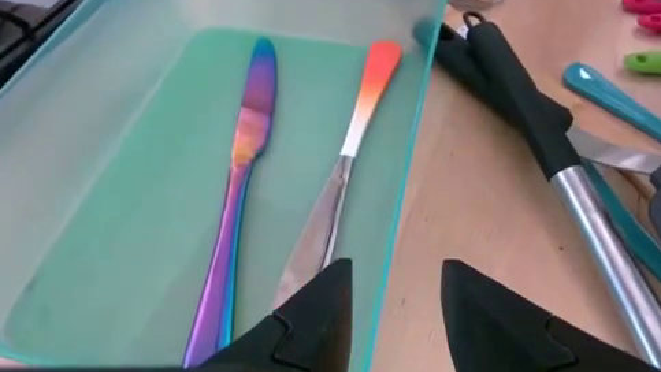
Q1. Guess how far the teal tray at [86, 122] is from the lens.
A1. I'd estimate 288 mm.

Q2. the depth at pixel [470, 219]?
A2. About 228 mm.

Q3. What distance separates pixel [485, 271] from the camera?
A3. Estimated at 211 mm.

Q4. Looking from the camera, how much further away is pixel [56, 153] than pixel [66, 307]?
A4. Depth difference is 57 mm.

Q5. Where along the depth axis is pixel [153, 118], counting from the camera?
A5. 287 mm or so.

